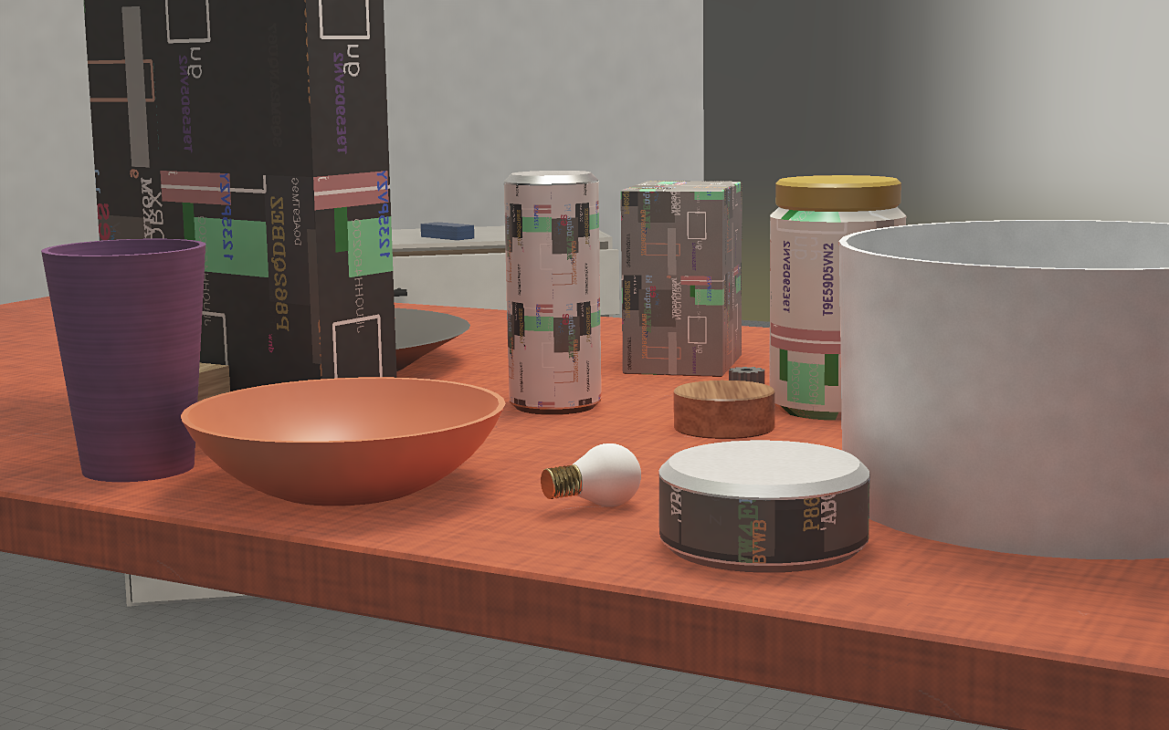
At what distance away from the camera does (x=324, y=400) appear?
853 mm

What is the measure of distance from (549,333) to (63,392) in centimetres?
31.8

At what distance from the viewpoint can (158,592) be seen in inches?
109.41

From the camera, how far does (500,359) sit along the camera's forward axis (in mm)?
1132

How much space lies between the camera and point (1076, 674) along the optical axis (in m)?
0.558

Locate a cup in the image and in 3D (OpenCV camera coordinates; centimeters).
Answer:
[129,350], at (-21.4, -0.7, 79.5)

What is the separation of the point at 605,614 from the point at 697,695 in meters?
1.759

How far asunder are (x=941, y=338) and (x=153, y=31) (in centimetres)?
47.5

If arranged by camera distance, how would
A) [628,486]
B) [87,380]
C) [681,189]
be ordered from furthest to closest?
[681,189], [87,380], [628,486]

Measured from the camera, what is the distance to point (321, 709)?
2328 mm

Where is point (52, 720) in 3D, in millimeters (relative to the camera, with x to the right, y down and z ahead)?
(-725, 485, 2304)

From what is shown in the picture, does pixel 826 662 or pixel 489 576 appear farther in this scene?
pixel 489 576

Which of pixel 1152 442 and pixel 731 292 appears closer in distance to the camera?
pixel 1152 442

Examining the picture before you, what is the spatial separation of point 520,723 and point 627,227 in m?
1.347

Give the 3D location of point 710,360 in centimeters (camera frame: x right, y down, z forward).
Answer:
(7.8, -0.3, 105.5)

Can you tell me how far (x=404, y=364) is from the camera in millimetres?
1079

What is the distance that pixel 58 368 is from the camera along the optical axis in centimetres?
112.3

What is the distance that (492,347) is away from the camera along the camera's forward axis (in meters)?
1.179

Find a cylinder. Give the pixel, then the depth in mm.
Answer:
(724, 409), 880 mm
